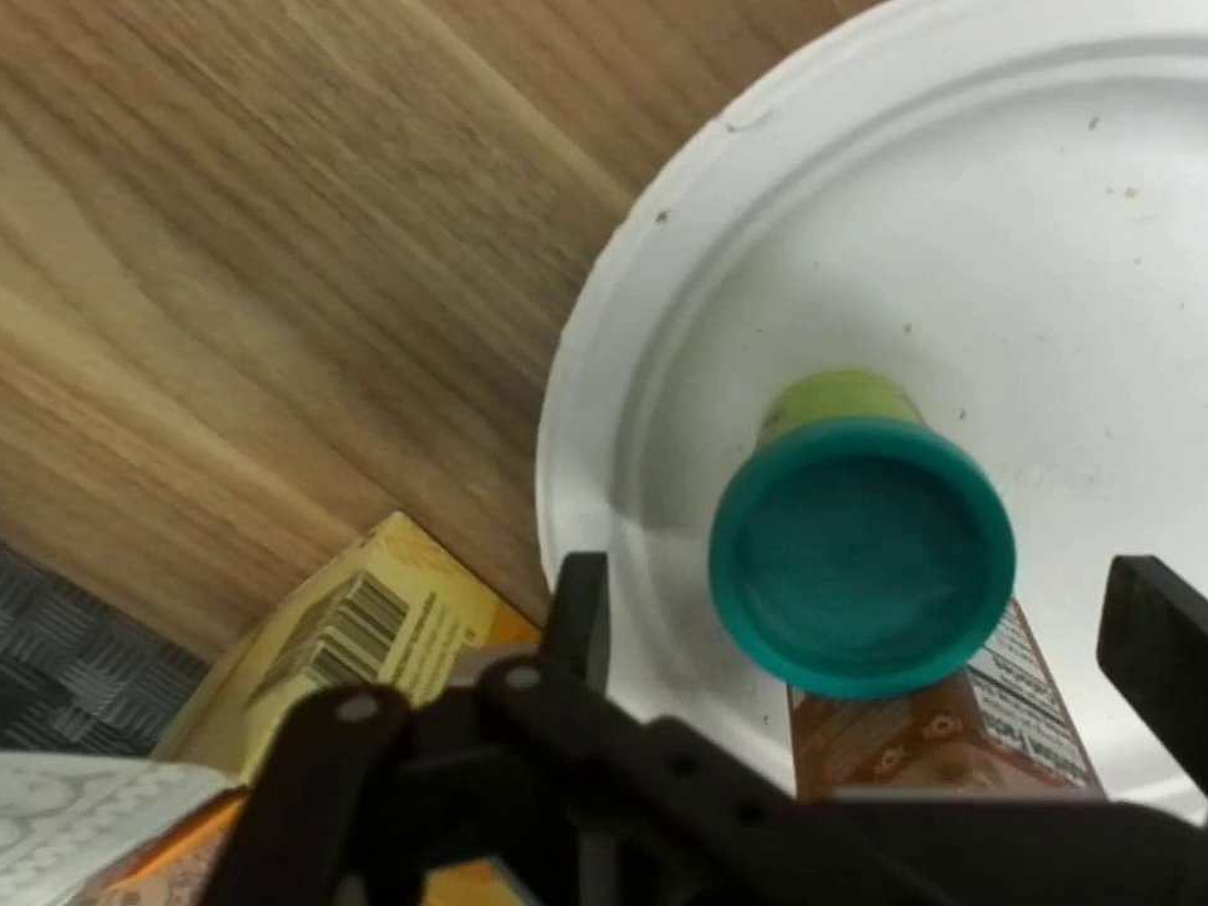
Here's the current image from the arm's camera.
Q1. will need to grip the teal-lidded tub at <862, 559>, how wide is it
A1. 0.048 metres.

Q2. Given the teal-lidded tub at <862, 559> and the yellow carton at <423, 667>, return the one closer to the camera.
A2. The teal-lidded tub.

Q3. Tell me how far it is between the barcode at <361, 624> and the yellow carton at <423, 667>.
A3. 0.016 metres.

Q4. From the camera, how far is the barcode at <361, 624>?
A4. 0.186 metres.

